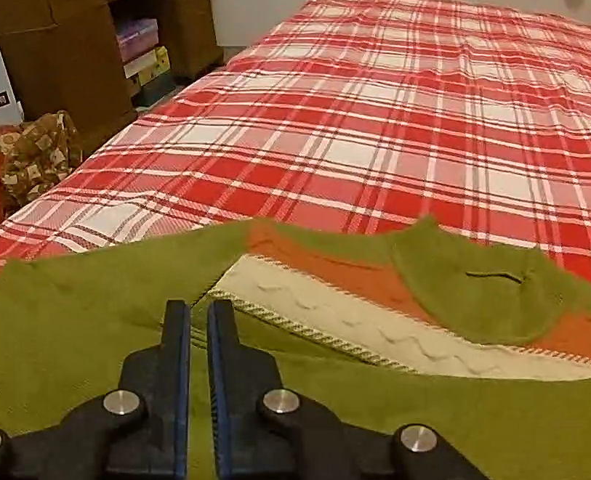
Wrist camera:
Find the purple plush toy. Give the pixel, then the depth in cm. I can't find the purple plush toy in this picture.
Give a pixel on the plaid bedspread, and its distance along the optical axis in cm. (479, 105), 52.9 cm
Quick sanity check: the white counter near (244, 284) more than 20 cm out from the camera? I can't spot any white counter.
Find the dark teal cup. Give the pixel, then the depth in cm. I don't see the dark teal cup anywhere in the frame.
